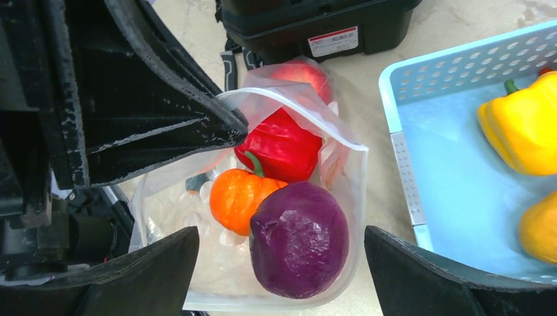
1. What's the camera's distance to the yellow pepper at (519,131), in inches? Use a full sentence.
Along the camera's viewing axis, the yellow pepper at (519,131) is 9.4 in out.
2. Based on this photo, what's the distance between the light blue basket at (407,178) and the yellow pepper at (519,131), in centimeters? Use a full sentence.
The light blue basket at (407,178) and the yellow pepper at (519,131) sit about 10.4 cm from each other.
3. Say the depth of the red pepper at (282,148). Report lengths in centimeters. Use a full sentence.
The estimated depth of the red pepper at (282,148) from the camera is 27.2 cm.
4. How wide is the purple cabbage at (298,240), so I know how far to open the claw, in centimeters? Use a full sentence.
Side to side, the width of the purple cabbage at (298,240) is about 6.1 cm.
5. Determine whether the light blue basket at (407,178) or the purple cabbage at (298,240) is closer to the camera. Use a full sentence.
Of the light blue basket at (407,178) and the purple cabbage at (298,240), the lower depth value goes to the purple cabbage.
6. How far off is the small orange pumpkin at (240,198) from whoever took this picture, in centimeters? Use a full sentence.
The small orange pumpkin at (240,198) is at a depth of 23.8 cm.
